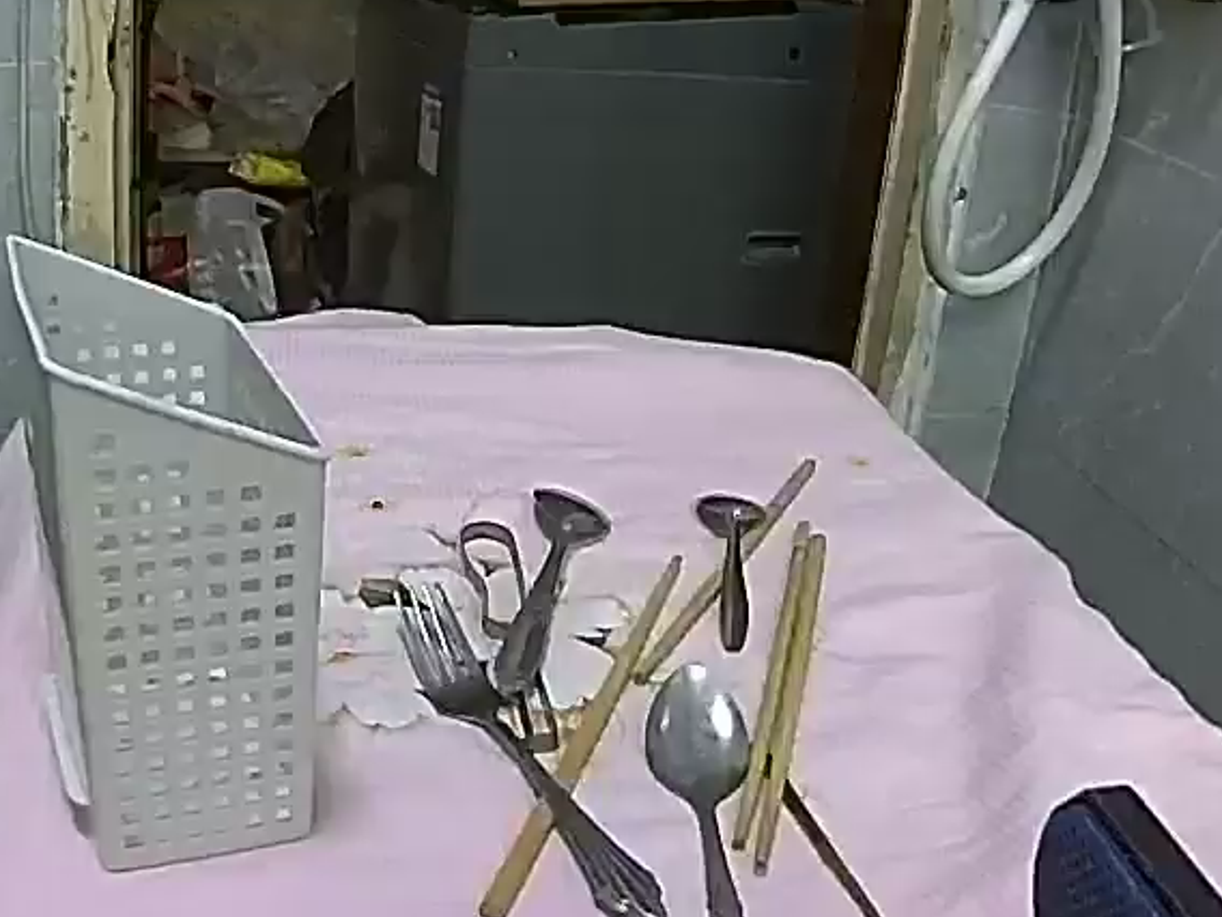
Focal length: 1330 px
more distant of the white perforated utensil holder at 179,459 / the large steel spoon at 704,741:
large steel spoon
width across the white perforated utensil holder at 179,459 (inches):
2.9
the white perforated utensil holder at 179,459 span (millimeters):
181
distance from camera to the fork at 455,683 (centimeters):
48.6
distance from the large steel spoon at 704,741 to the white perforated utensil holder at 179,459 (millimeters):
212
